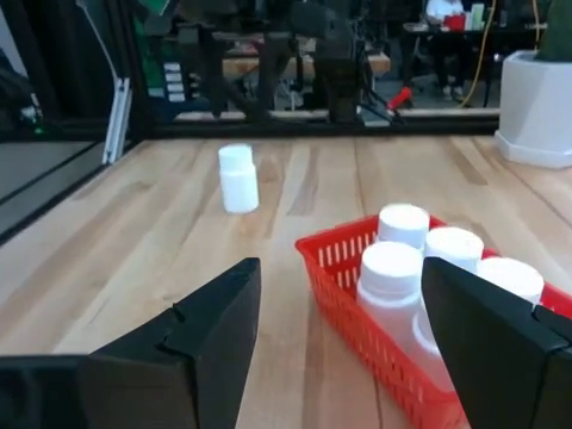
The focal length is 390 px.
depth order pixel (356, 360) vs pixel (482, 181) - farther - Pixel (482, 181)
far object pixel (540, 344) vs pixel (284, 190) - Pixel (284, 190)
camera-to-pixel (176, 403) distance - 5.5cm
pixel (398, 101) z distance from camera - 67.2cm
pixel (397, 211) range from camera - 27.8cm
